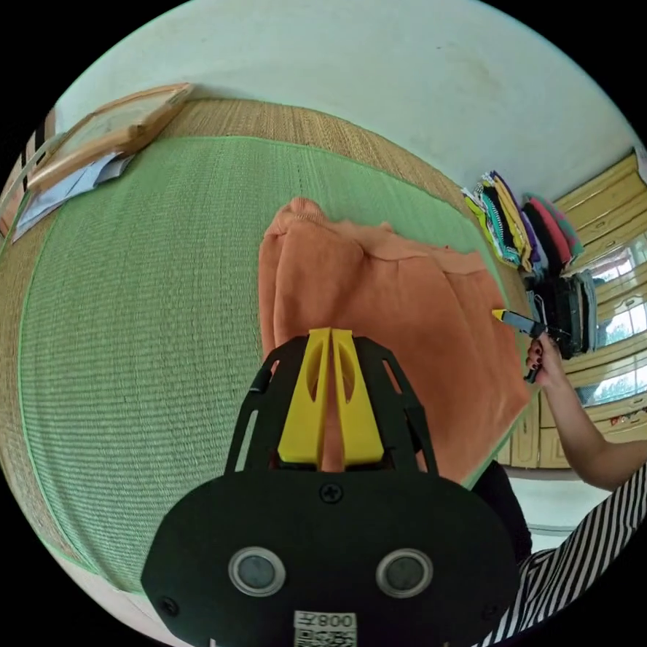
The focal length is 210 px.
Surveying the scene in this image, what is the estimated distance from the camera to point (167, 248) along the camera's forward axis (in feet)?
0.816

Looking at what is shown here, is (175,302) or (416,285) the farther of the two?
(416,285)

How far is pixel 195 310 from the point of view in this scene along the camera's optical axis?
246 mm

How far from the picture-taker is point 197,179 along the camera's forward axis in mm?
295

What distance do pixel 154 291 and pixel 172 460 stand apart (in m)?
0.220

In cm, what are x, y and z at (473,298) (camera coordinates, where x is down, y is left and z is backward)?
(-7.4, -39.8, -46.0)

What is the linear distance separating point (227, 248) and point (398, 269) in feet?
0.935

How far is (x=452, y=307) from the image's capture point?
13.65 inches

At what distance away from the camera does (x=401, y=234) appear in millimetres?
457

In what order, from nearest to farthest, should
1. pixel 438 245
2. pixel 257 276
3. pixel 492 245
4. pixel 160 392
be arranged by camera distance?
pixel 160 392 → pixel 257 276 → pixel 438 245 → pixel 492 245

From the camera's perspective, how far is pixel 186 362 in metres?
0.224

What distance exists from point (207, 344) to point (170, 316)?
0.066m

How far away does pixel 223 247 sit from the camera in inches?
11.18

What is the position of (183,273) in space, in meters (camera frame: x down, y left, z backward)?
(-0.073, 0.197, -0.251)

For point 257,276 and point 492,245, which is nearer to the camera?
point 257,276

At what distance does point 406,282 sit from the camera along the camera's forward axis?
0.341 m

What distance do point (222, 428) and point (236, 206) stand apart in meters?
0.345

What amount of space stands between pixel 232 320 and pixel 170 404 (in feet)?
0.441

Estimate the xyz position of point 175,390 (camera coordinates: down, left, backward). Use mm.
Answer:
(79, 183, -208)

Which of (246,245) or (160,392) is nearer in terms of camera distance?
(160,392)

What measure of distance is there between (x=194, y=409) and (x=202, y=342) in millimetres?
84

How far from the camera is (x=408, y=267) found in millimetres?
353

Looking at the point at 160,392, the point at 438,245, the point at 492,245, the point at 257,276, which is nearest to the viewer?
the point at 160,392
